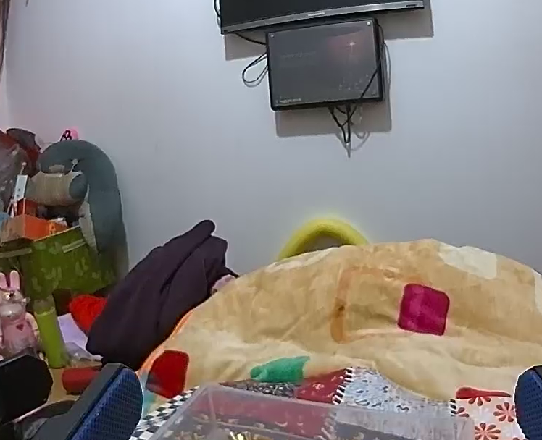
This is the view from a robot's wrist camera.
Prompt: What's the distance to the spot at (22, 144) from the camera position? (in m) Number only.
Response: 1.879

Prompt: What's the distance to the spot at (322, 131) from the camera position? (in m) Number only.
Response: 1.569

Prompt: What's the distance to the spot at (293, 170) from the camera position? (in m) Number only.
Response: 1.636

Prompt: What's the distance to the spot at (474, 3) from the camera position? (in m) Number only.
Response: 1.282

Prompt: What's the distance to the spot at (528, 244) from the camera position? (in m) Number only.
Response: 1.395

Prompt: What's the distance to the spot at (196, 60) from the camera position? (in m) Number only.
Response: 1.669

